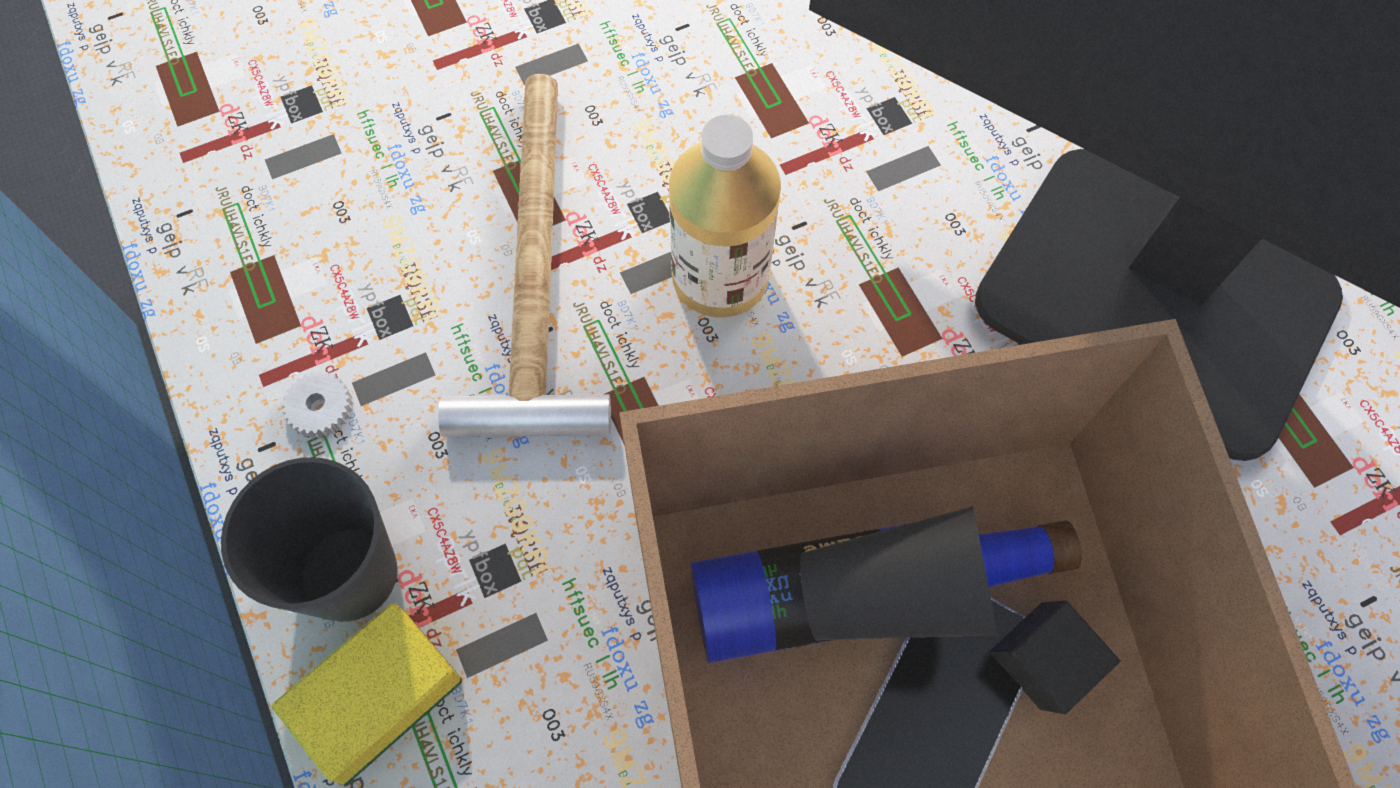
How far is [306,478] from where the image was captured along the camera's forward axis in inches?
26.14

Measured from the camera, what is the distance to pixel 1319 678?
701 mm

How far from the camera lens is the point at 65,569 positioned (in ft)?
3.73

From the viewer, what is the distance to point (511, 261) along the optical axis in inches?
31.92

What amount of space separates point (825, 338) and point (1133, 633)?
27.4 centimetres

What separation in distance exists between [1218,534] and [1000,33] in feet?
1.03

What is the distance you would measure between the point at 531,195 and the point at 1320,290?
557mm

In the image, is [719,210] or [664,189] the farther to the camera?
[664,189]

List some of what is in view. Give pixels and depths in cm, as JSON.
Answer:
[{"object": "monitor", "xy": [1204, 131], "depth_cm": 65.0}, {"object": "cup", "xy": [309, 541], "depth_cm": 71.6}]

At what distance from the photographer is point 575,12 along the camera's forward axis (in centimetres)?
89.8

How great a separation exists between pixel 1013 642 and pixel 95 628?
933 mm

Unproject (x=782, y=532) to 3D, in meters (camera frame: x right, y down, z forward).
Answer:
(0.053, 0.089, 0.732)

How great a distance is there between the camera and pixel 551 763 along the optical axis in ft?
2.23

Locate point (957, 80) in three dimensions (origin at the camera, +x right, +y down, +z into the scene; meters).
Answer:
(0.166, -0.202, 0.731)

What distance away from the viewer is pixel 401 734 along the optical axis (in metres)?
0.68

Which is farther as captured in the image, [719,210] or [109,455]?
[109,455]

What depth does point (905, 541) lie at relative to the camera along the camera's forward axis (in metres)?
0.60

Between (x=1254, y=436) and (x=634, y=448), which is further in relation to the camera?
(x=1254, y=436)
